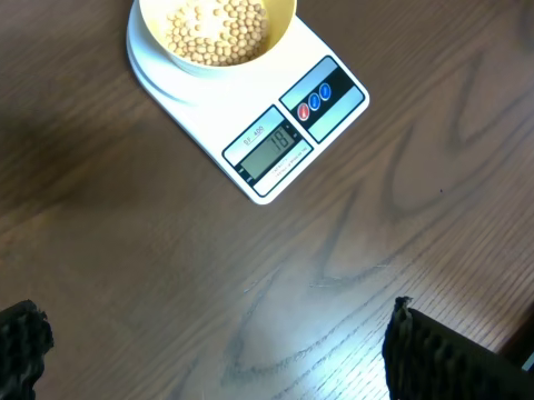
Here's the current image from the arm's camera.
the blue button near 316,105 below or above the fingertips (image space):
above
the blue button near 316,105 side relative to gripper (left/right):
right
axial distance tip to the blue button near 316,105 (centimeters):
27
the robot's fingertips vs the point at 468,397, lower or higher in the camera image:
higher
